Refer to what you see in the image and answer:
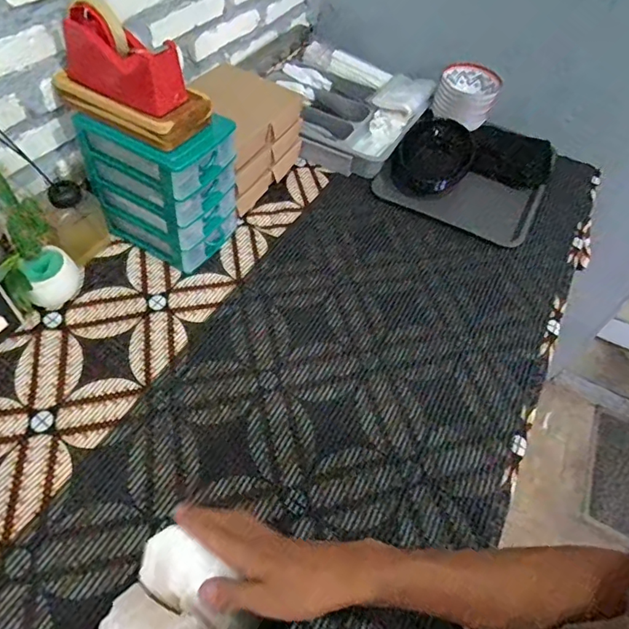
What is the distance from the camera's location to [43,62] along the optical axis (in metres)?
0.605

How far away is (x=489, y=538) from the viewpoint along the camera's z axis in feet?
1.908

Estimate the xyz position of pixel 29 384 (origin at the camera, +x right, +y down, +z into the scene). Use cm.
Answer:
(-36.7, 8.7, 63.3)

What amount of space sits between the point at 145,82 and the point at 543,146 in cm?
77.8

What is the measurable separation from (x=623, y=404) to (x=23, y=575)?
5.374 feet

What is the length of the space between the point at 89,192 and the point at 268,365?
14.48 inches

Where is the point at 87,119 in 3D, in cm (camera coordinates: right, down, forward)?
(-30.3, -26.1, 62.0)

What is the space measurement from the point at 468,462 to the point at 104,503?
430 millimetres

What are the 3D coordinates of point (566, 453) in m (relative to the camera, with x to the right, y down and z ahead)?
(0.755, 0.408, 1.550)

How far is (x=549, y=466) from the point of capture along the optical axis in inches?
59.94

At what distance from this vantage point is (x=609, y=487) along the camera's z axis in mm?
1508

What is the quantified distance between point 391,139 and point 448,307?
0.358 metres

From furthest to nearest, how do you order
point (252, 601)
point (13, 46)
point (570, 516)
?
point (570, 516)
point (13, 46)
point (252, 601)

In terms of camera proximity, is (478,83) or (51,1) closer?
(51,1)

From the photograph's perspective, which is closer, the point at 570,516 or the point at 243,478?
the point at 243,478

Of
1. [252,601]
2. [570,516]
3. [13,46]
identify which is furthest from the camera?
[570,516]

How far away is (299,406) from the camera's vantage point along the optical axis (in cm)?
65.3

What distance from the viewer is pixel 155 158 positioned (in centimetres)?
60.6

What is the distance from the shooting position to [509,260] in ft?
2.695

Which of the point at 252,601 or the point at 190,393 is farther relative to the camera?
the point at 190,393

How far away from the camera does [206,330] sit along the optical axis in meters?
0.708

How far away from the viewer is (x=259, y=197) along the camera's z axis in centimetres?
88.7

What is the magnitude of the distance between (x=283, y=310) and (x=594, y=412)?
127.9cm
